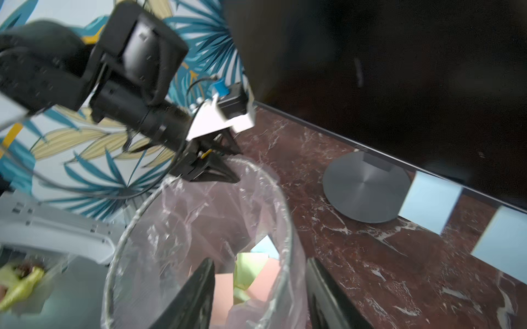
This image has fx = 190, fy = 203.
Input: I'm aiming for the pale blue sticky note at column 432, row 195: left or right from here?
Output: Right
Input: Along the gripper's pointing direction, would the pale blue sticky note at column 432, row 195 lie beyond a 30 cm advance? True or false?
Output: False
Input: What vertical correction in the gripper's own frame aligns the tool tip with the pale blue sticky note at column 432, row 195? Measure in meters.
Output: Down by 0.077 m
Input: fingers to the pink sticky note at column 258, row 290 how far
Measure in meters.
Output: 0.251 m
